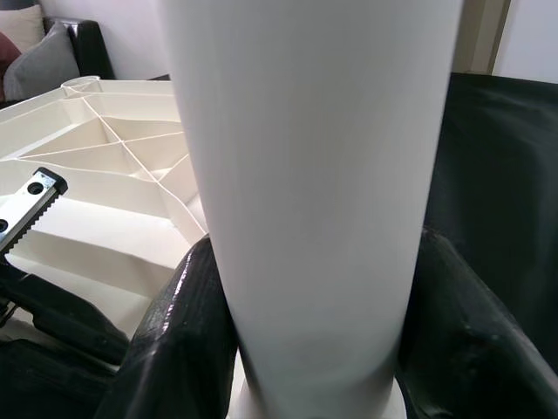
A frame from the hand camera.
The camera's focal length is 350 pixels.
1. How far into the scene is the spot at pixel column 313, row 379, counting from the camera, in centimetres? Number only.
6.2
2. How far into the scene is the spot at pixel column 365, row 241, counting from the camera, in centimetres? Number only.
5.2
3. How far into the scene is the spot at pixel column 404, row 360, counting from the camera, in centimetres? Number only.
6.7
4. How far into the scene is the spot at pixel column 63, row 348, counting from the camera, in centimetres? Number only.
14.1
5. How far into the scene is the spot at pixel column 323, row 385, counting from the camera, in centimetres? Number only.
6.2
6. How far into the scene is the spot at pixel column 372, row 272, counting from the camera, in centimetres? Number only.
5.4
